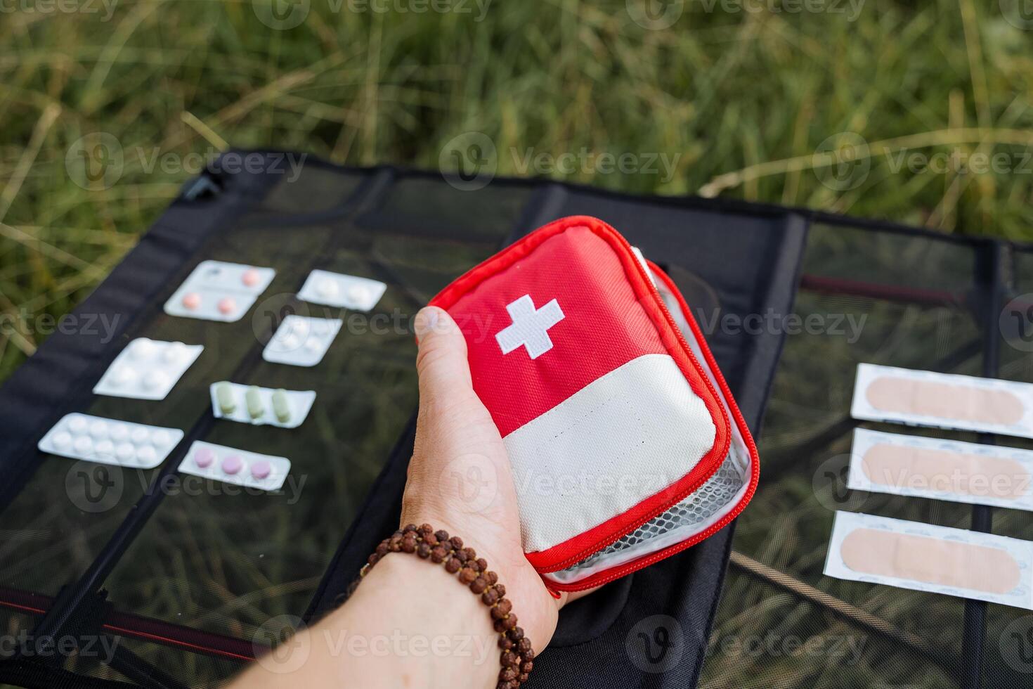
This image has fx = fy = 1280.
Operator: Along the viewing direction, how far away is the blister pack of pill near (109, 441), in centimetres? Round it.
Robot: 83 centimetres
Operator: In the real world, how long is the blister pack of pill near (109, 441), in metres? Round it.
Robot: 0.08 metres
